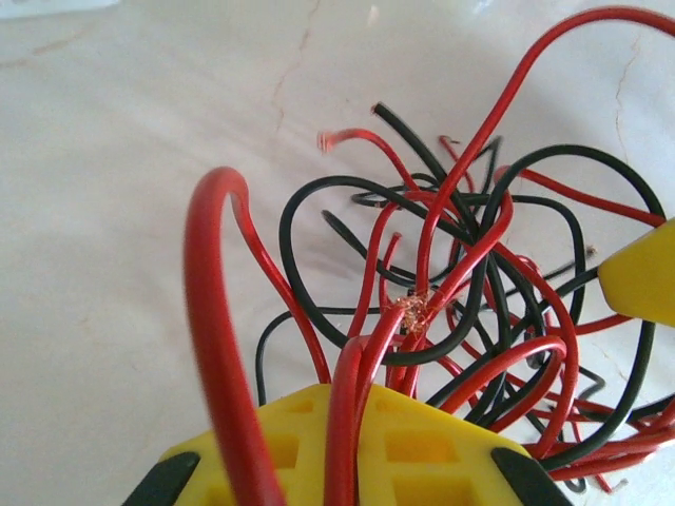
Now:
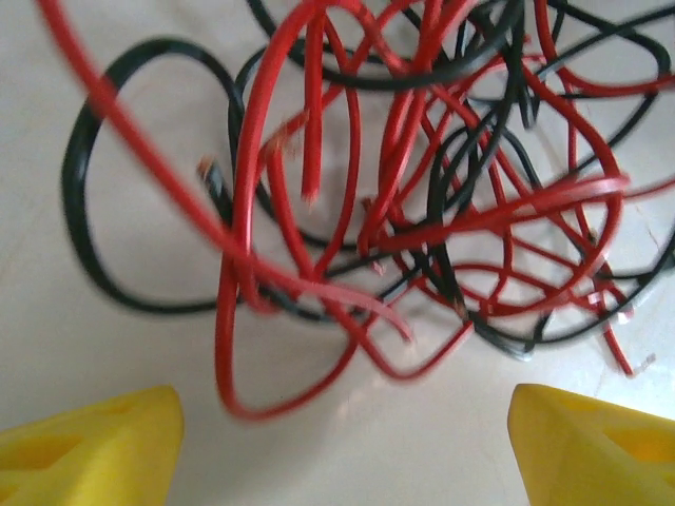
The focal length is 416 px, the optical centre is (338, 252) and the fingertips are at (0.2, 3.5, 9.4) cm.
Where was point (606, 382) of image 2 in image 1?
[599, 501]
